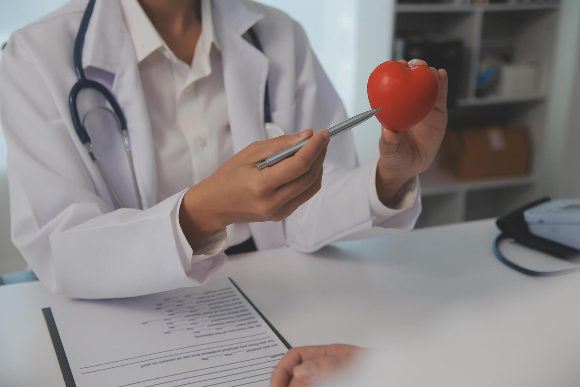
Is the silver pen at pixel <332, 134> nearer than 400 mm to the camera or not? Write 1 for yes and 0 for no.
0
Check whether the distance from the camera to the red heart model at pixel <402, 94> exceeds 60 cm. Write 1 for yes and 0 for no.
1
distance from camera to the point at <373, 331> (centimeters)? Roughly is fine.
83 cm
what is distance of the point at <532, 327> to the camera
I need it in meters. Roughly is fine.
0.83 m
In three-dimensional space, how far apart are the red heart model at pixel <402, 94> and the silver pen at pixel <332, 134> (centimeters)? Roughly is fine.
11 cm
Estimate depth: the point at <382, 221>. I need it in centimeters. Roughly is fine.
100 cm
